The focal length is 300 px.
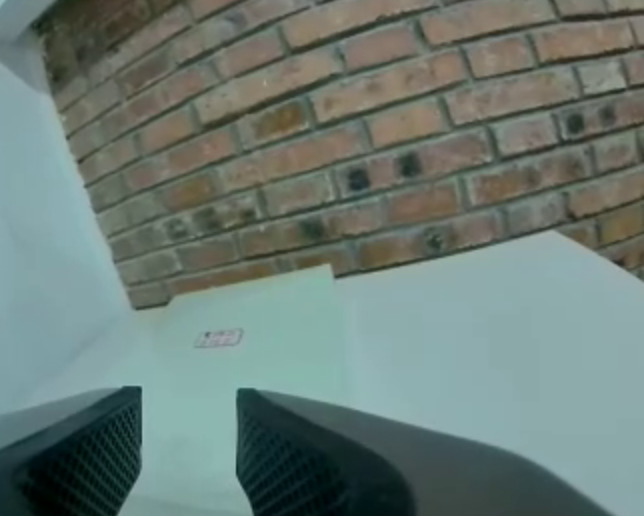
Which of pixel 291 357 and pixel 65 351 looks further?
pixel 65 351

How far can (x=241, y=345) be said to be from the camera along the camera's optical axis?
27.3 centimetres

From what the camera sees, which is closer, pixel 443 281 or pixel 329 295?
pixel 329 295

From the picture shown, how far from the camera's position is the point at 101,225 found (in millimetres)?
493

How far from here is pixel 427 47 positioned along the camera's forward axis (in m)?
0.394

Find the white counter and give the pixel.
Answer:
[541,329]

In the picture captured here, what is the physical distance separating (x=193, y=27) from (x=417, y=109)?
0.364 meters

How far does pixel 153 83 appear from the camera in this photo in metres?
0.404

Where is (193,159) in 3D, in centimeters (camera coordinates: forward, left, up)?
(44.9, 20.3, 16.5)

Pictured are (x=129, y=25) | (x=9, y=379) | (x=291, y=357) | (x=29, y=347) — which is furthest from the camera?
(x=129, y=25)

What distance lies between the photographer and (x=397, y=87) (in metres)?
0.414

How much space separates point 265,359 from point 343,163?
0.309 meters

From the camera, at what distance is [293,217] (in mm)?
480

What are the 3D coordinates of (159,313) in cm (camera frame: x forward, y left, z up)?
(51.7, 30.2, -11.2)

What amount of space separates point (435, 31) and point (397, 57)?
7.0 centimetres

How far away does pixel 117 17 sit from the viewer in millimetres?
355

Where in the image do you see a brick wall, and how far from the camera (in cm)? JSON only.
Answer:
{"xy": [461, 69], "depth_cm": 40.3}

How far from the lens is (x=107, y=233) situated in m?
0.498

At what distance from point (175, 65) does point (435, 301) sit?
0.517 m

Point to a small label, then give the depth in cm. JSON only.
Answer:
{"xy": [219, 341], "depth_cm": 28.5}
